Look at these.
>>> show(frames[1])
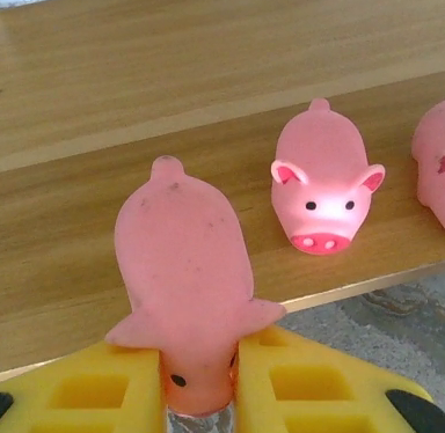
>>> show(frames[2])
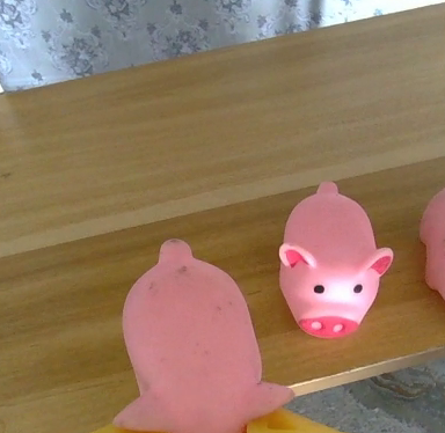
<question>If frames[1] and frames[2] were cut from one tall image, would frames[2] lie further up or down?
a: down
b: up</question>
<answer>b: up</answer>
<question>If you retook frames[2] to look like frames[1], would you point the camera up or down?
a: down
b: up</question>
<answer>a: down</answer>
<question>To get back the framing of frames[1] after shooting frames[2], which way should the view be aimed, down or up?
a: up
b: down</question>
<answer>b: down</answer>
